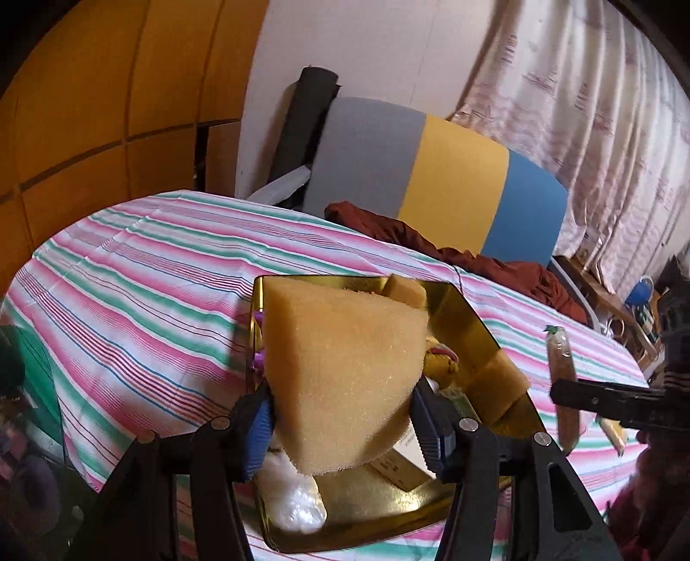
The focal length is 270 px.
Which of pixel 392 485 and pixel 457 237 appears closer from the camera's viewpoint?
pixel 392 485

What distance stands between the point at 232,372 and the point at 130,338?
0.139m

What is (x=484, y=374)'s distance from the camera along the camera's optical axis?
0.245m

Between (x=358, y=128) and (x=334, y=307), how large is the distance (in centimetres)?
99.7

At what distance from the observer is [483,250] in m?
0.967

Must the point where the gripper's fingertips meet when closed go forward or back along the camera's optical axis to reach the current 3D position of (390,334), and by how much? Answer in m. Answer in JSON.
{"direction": "back", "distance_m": 0.039}

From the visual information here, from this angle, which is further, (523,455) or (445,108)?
(445,108)

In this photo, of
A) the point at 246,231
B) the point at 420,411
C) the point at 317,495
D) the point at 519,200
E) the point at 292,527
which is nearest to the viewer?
the point at 420,411

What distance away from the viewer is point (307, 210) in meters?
1.004

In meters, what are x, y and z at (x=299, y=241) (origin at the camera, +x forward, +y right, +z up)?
(0.466, -0.078, 0.109)

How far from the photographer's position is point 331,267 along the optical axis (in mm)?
424

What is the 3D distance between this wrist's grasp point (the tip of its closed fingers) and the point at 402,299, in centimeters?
17.5

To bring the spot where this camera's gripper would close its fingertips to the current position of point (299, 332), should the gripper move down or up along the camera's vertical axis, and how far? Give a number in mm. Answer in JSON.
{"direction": "up", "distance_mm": 25}

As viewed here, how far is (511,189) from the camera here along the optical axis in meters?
0.836

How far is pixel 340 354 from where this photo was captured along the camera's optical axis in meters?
0.086

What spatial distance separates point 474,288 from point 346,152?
714 millimetres

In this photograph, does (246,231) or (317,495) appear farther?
(246,231)

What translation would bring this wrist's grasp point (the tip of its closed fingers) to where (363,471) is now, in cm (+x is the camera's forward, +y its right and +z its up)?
(6.3, 1.8, -11.0)

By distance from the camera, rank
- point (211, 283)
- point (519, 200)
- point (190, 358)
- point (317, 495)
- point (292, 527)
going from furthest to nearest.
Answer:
1. point (519, 200)
2. point (211, 283)
3. point (190, 358)
4. point (317, 495)
5. point (292, 527)

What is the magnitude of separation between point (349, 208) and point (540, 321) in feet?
1.639

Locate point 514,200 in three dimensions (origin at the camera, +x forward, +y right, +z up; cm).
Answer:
(85.0, 69.2, 40.9)

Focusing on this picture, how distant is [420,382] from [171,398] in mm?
226

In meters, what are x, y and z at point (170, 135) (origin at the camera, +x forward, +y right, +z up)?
(0.645, -0.595, 0.578)

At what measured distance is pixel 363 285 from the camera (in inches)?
13.29

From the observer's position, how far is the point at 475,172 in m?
0.836

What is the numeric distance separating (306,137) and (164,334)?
98.6 centimetres

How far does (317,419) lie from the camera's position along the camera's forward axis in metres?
0.088
